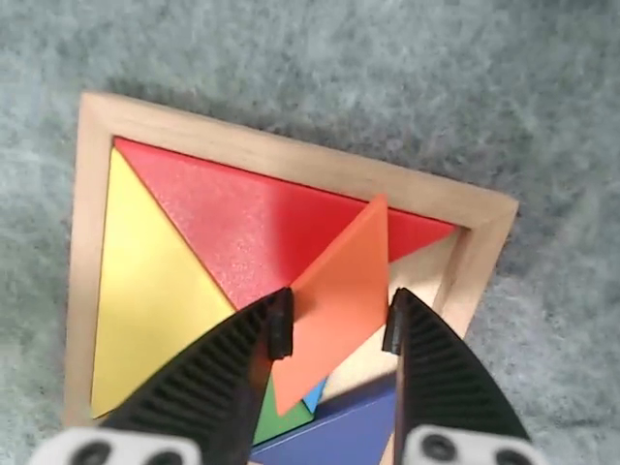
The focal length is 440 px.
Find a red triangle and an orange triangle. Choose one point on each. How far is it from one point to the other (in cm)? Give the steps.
Red triangle: at (232, 223), depth ~ 12.0 cm
Orange triangle: at (340, 285), depth ~ 11.4 cm
Gap across the image ~ 3.4 cm
Depth gap = 12.0 - 11.4 = 0.6 cm
Distance = sqrt(gap across the image**2 + depth gap**2) = sqrt(3.4**2 + 0.6**2) = 3.5 cm
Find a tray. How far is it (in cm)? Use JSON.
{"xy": [290, 156], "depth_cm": 11.3}
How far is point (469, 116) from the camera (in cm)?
11.6
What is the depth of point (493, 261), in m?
0.12
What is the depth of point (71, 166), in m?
0.13
